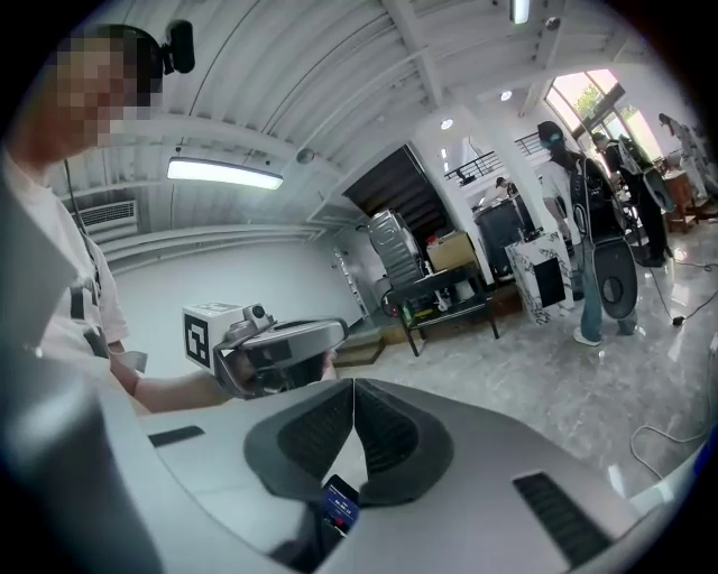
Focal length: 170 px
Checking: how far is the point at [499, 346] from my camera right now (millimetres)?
I'd say 1302mm.
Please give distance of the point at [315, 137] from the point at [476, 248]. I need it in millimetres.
Around 2393mm.
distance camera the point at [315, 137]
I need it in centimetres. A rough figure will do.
Somewhere near 156cm.
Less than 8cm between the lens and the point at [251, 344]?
no
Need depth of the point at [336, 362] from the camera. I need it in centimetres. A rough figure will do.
Its depth is about 274cm.
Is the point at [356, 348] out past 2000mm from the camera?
yes
